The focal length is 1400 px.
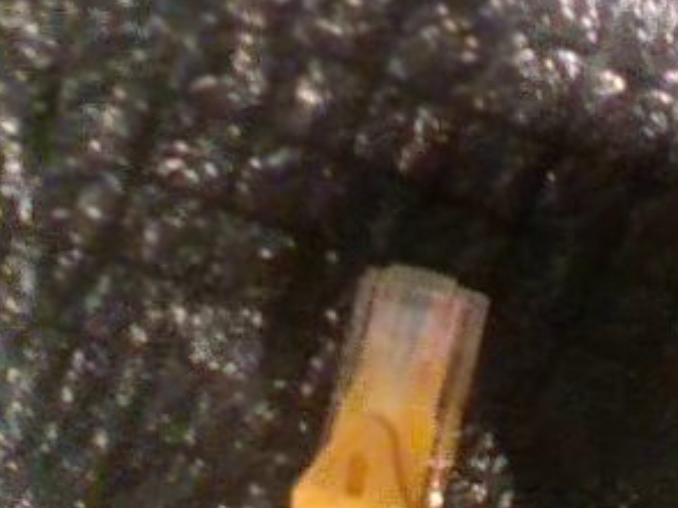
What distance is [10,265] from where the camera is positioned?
0.138 metres

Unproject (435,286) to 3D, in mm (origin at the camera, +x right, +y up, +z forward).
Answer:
(9, -3, 130)

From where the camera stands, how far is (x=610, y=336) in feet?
0.443

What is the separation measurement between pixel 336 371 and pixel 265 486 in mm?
15

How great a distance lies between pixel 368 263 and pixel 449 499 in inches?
1.07

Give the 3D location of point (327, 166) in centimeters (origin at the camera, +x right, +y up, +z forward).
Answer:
(-0.1, 0.8, 13.2)

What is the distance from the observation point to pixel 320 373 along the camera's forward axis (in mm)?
139

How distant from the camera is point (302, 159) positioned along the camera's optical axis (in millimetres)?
132

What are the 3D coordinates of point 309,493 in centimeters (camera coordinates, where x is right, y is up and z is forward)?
(-0.3, -2.1, 12.1)

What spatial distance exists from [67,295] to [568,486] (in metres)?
0.053

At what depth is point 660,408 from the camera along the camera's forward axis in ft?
0.451

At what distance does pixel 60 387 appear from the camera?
0.142 metres

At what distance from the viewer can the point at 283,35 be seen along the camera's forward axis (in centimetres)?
12.8

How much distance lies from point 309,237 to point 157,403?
24mm

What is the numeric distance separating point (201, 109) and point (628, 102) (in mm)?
39

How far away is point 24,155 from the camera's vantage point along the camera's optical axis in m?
0.134

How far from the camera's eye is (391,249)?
0.134 meters

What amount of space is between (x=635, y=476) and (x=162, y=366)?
49 millimetres
